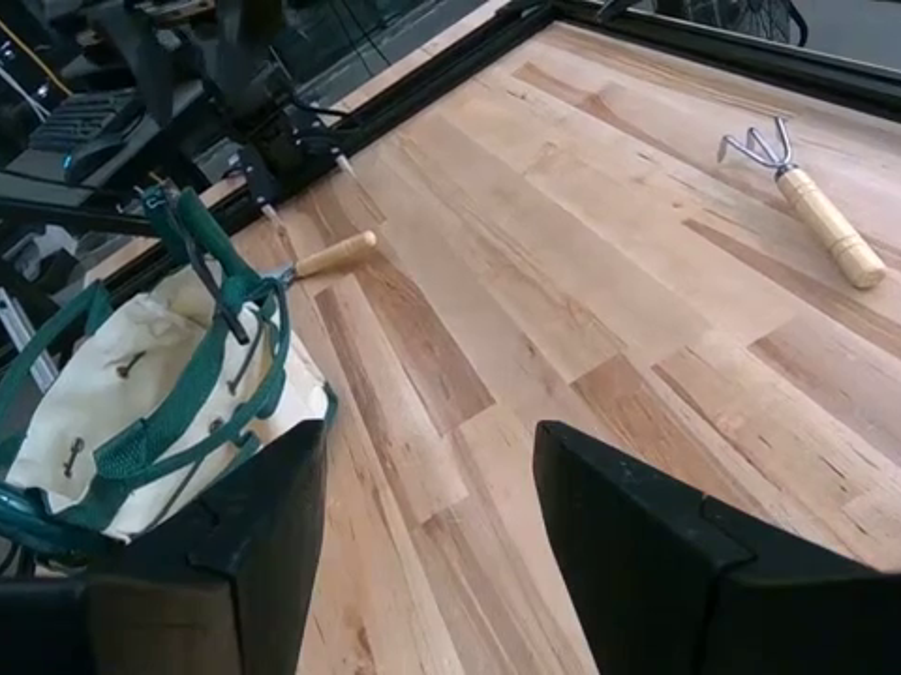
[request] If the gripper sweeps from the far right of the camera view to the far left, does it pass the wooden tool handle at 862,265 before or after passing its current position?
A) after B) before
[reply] B) before
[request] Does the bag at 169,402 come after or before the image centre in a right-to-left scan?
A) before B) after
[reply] B) after
